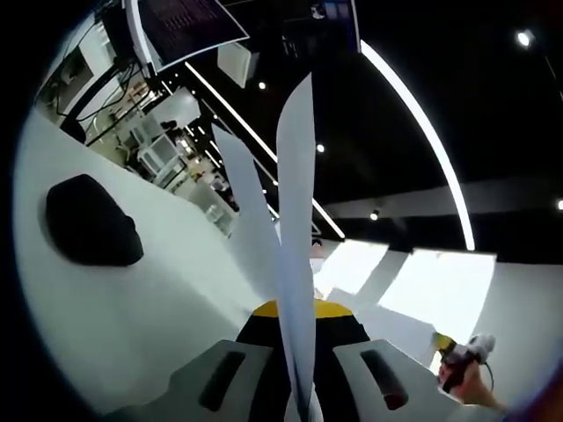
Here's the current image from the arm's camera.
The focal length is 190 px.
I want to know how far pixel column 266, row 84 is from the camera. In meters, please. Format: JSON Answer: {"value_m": 2.78}
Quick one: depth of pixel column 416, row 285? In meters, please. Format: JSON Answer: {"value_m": 2.41}
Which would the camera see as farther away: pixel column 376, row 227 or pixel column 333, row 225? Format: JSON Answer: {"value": "pixel column 333, row 225"}
